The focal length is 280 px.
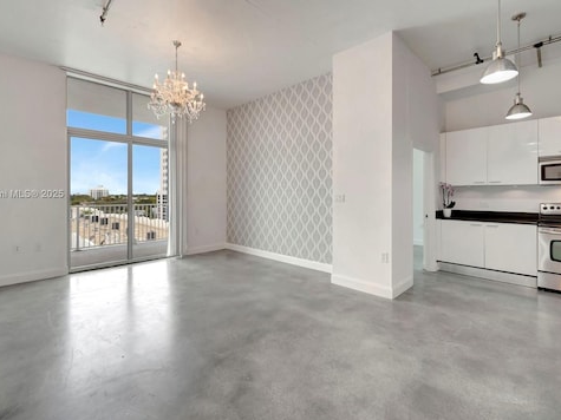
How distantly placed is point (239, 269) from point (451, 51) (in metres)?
4.65

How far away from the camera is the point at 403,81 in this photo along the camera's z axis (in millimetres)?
3569

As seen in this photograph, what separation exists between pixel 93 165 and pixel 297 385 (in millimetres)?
5028

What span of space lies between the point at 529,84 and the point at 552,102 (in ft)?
1.37

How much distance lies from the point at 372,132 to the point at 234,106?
389cm

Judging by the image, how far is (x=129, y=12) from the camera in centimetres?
301

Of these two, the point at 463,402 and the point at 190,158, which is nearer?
the point at 463,402

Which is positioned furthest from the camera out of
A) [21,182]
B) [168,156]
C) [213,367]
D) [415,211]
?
[415,211]

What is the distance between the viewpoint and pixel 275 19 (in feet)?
10.2

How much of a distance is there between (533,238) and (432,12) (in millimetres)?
3235

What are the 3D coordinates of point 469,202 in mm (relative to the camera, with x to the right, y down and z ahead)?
(3339, -152, 4837)

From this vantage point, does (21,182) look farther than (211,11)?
Yes

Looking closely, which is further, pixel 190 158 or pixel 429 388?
pixel 190 158

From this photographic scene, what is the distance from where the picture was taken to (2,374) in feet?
7.23

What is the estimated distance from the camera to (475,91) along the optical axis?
453 cm

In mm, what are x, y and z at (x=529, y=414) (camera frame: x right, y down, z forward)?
(1484, 1209, 1690)

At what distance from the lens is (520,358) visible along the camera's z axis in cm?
224

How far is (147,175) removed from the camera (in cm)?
577

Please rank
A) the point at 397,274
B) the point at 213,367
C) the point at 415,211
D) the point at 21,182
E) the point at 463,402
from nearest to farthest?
the point at 463,402 → the point at 213,367 → the point at 397,274 → the point at 21,182 → the point at 415,211

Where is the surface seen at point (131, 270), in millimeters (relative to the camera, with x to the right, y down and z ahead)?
(-2479, 995, 4883)

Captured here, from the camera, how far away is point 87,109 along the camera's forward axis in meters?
4.97

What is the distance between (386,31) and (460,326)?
341 cm

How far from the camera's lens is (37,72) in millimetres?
4317
